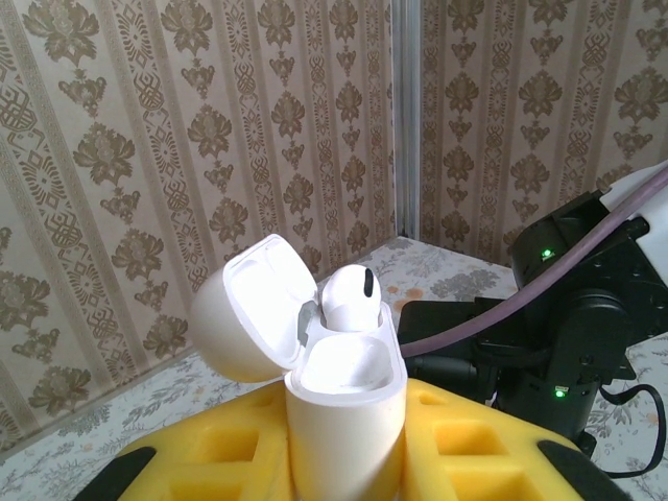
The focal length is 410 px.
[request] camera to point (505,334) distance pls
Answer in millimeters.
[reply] About 240 mm.
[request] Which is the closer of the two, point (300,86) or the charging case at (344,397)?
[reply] The charging case at (344,397).
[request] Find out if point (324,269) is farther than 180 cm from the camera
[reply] No.
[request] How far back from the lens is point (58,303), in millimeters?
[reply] About 491 mm.
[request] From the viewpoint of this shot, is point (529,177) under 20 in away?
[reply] No.
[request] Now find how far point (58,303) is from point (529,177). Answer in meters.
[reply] About 0.744 m.
